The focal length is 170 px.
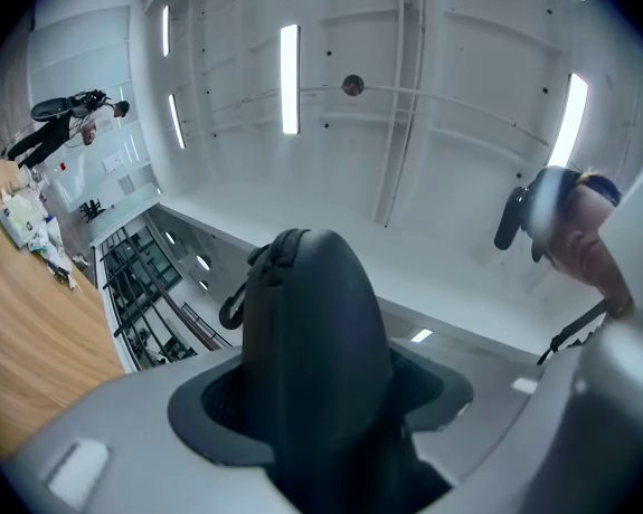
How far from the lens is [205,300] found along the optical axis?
7.670m

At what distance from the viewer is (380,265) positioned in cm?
190.7

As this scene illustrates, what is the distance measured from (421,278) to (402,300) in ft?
1.428

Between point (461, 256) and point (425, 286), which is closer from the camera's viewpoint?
point (425, 286)

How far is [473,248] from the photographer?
2.005m

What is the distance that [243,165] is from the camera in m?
3.503

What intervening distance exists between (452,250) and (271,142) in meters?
3.646

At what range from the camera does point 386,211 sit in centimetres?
236.4

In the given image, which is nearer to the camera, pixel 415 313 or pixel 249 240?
pixel 415 313

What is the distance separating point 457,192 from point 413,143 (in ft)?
2.909

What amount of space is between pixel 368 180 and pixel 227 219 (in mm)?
2464

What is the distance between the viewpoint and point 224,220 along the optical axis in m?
2.741

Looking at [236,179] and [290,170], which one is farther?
[236,179]

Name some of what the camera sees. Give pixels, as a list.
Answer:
- case (320, 349)

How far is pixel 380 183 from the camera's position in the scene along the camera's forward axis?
84.62 inches

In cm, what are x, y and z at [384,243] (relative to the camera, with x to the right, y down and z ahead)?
(85.5, -19.5, 221.1)

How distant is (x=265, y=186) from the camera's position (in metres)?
3.576

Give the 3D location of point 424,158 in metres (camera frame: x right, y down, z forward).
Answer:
(1.297, -1.272, 1.763)
